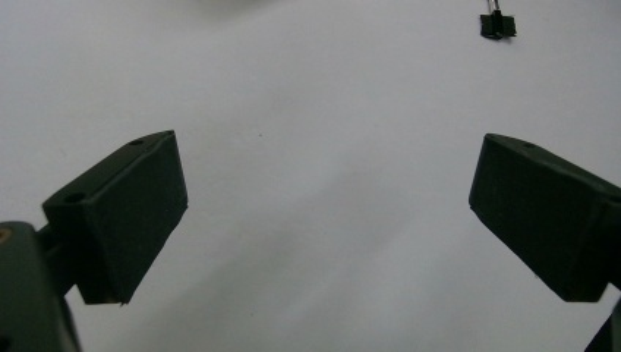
At what distance from the camera does the surface at <135, 166> appear, in inches?
Around 2.8 inches

How far away does the surface at <353, 25> sit from the point where this was shot, in inches?
Around 9.1 inches

What's the depth to the surface at <169, 247>, in inches?
Around 5.6 inches

